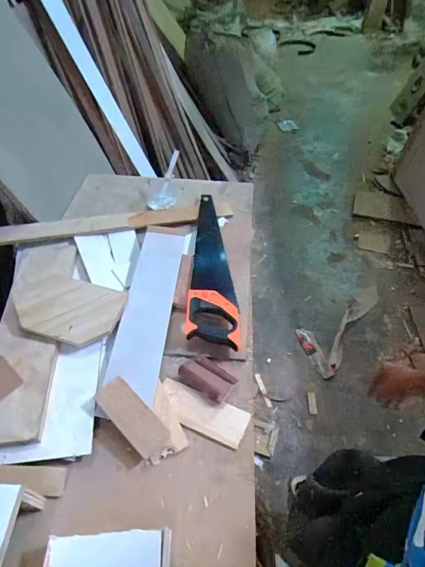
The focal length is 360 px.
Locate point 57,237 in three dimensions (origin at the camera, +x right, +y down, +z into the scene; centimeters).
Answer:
(-40.2, -11.8, 92.4)

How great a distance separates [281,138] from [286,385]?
6.337 ft

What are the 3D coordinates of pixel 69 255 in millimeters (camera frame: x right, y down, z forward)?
(-351, -69, 875)

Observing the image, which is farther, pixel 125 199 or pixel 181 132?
pixel 181 132

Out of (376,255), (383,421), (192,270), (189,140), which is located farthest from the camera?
(376,255)

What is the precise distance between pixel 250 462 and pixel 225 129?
237.2 centimetres

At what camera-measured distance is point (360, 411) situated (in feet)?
4.812

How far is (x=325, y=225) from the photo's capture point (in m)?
2.363

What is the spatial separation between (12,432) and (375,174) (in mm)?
2639

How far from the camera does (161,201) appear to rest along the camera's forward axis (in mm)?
1032

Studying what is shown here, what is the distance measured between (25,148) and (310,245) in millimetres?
1670

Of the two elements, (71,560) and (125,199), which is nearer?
(71,560)

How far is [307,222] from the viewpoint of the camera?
7.729 feet

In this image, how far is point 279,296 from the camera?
1.882m

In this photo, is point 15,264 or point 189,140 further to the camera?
point 189,140

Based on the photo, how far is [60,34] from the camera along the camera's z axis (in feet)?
3.244

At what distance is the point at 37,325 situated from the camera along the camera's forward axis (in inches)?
28.59

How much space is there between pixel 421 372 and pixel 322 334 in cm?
44.6

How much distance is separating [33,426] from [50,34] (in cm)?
101.1

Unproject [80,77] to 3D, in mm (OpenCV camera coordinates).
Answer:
(-406, -631, 1094)

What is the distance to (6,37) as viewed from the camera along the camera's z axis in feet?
2.842

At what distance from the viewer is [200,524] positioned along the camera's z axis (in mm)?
568

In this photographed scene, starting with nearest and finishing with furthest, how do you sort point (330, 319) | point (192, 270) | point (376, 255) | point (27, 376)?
point (27, 376)
point (192, 270)
point (330, 319)
point (376, 255)
